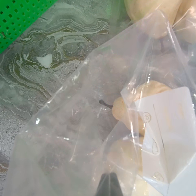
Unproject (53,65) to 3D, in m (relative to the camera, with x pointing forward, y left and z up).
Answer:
(0.203, 0.062, 0.044)

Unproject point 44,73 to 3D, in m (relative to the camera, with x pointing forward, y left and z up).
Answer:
(0.202, 0.074, 0.033)

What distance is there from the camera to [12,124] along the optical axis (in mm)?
199

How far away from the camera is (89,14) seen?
207 mm

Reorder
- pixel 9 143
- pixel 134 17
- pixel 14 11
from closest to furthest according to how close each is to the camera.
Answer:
pixel 14 11 < pixel 134 17 < pixel 9 143

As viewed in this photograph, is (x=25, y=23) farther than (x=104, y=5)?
No

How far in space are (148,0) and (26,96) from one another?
19.0 cm

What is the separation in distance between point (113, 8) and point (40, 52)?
0.410ft

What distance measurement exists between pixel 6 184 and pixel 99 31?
0.24 m

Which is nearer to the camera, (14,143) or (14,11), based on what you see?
(14,11)

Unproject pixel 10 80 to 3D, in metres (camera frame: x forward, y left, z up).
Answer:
(0.200, 0.120, 0.022)

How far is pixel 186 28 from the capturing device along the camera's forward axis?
16.3 centimetres

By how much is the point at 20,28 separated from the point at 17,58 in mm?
40

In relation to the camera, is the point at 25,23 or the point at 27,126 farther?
the point at 27,126

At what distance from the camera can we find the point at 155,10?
150 mm

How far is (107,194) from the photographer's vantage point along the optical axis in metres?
0.07

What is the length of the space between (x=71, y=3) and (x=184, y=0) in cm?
15.2

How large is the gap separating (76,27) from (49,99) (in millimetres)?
106

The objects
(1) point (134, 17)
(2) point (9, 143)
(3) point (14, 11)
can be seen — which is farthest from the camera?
(2) point (9, 143)

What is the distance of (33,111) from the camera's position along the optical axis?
201mm

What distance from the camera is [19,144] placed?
0.20m

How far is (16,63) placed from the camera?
20.1 centimetres

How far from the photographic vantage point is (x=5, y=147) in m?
0.20
